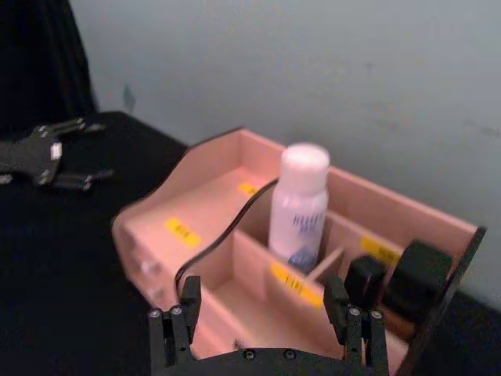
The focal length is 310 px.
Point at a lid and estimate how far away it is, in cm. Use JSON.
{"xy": [305, 160], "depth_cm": 21.5}
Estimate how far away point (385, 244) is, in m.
0.241
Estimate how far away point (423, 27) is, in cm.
29.0
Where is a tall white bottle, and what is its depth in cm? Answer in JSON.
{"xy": [300, 195], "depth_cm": 22.4}
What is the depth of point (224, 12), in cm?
45.3
